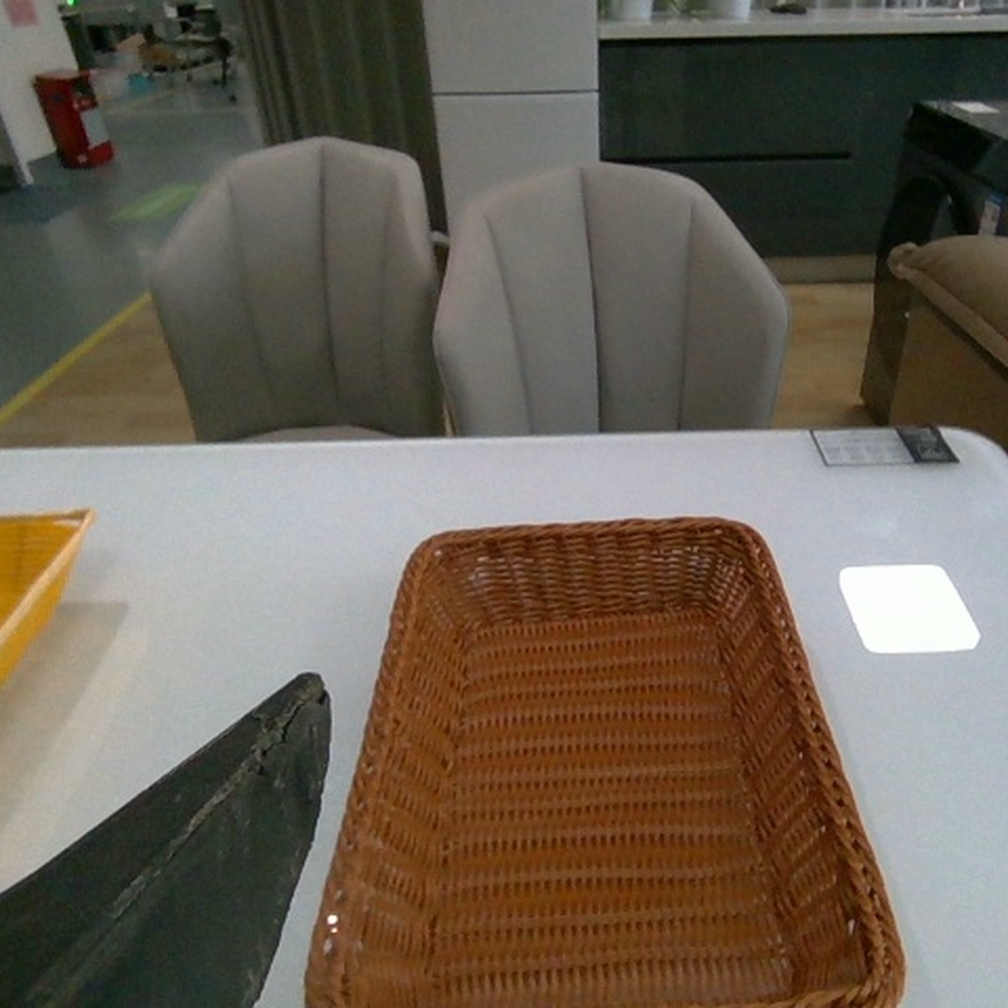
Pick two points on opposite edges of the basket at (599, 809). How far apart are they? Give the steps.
Physical size ≈ 24.4 cm
Edges: (358, 763), (838, 763)
Apparent size = 838 - 358 = 480 px
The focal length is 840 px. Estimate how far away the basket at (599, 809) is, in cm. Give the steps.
Distance from the camera = focal length × physical size / apparent size = 840 × 24.4 / 480 = 42.7 cm
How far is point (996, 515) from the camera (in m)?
0.748
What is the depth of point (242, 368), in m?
1.419
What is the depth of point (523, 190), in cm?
107.0
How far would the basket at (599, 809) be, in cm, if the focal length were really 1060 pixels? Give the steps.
Distance from the camera = focal length × physical size / apparent size = 1060 × 24.4 / 480 = 53.9 cm
